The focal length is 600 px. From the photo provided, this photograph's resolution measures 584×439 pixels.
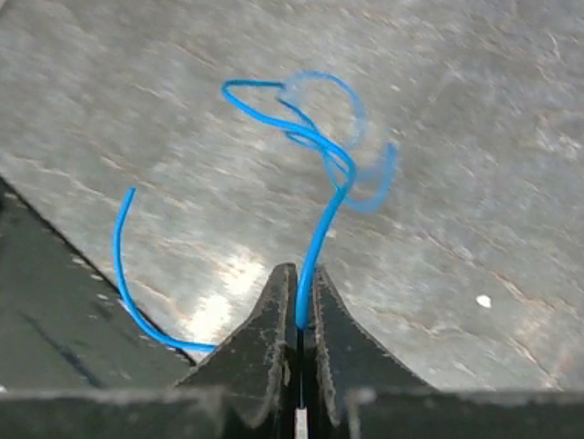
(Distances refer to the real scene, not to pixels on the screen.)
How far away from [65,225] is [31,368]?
0.106 metres

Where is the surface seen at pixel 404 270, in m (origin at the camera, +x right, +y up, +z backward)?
(0.067, -0.030, -0.359)

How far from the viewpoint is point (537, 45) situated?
1.103 ft

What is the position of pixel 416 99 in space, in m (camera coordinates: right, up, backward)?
(0.075, 0.072, -0.357)

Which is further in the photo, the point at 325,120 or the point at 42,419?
the point at 325,120

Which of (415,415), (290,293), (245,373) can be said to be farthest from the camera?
(290,293)

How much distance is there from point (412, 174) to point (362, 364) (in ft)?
0.925

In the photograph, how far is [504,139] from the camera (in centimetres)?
34.2

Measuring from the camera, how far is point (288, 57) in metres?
0.382

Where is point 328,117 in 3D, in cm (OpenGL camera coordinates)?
(2.3, 6.3, -37.4)

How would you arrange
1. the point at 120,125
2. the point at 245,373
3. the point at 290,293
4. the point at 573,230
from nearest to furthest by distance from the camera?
the point at 245,373 < the point at 290,293 < the point at 573,230 < the point at 120,125

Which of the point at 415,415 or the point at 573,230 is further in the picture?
the point at 573,230

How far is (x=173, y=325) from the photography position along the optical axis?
406mm

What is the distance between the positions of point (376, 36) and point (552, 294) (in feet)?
0.602

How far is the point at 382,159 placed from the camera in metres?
0.363

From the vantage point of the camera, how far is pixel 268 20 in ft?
1.269

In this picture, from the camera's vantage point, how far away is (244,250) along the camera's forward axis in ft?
1.282

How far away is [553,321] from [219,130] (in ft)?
0.770

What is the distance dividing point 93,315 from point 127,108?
145 millimetres

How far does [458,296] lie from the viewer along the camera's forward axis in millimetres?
350

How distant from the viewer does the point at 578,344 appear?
32.9cm

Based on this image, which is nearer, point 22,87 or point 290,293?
point 290,293

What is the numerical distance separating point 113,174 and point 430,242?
0.726ft
